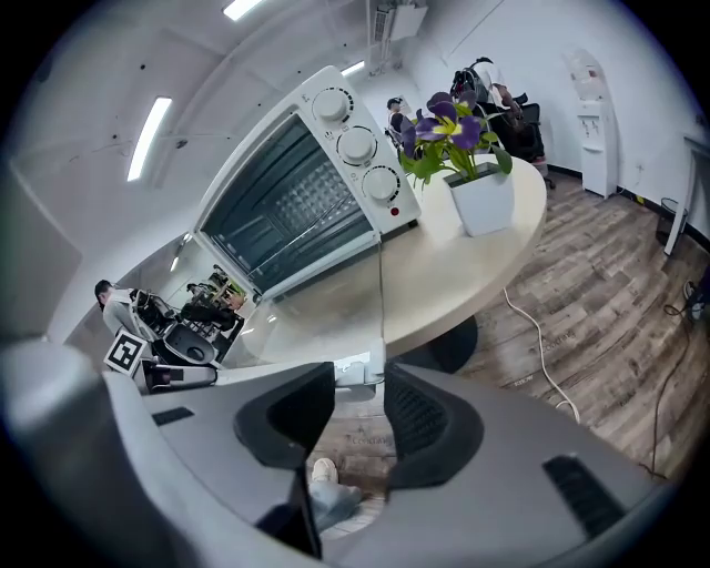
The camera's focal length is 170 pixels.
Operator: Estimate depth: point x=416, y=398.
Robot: 69 mm
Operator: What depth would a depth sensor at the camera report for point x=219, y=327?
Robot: 2243 mm
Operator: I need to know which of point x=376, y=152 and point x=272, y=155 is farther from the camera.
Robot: point x=272, y=155
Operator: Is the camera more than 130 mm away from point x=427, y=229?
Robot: yes
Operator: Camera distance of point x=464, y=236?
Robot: 186 mm
